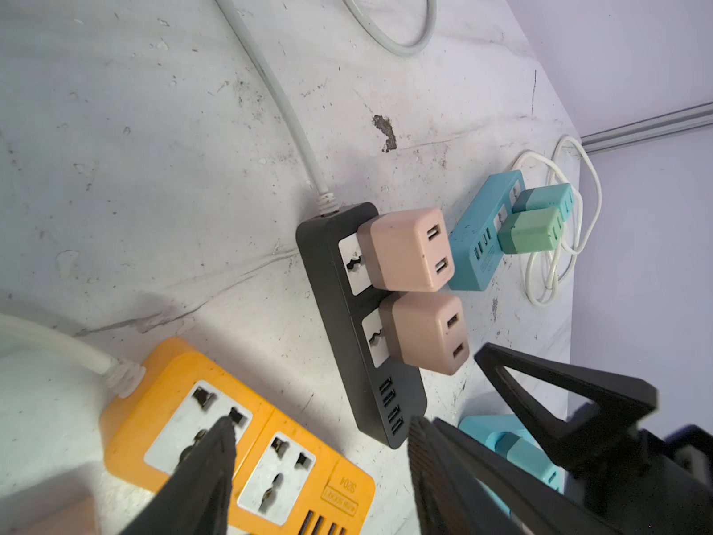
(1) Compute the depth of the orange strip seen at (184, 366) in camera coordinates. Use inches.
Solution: Maybe 4.7 in.
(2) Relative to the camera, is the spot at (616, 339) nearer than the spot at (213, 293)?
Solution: no
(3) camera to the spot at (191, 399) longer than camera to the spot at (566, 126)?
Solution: no
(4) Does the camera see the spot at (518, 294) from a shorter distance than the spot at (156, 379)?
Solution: no
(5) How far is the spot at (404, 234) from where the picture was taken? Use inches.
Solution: Approximately 6.6 in.
